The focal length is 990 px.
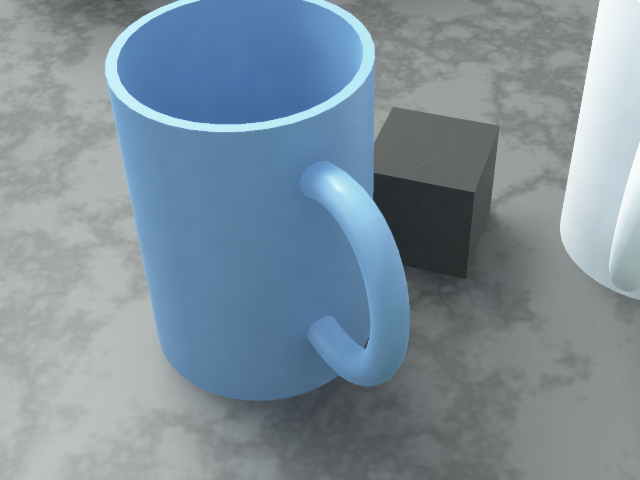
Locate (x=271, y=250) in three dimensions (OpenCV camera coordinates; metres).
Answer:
(-0.013, 0.003, 0.258)

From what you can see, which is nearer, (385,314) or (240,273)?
(385,314)

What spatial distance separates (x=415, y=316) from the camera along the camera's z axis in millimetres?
322

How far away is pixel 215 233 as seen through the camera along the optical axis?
25.4 centimetres

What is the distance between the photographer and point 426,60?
438 mm

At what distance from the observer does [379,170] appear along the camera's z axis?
0.32m

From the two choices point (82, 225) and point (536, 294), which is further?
point (82, 225)

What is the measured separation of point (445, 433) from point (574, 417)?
1.52 inches

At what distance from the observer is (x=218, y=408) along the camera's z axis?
11.65 inches

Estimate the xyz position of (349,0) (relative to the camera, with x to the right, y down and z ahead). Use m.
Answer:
(0.014, -0.117, 0.481)

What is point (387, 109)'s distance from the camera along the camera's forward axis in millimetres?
411

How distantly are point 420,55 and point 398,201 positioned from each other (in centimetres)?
14.0

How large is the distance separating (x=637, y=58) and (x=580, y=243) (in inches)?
2.99

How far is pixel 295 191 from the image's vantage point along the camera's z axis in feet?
0.81

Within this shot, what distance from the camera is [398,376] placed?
0.995 ft

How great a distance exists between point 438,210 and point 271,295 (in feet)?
0.25

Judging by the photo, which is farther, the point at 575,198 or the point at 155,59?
the point at 575,198
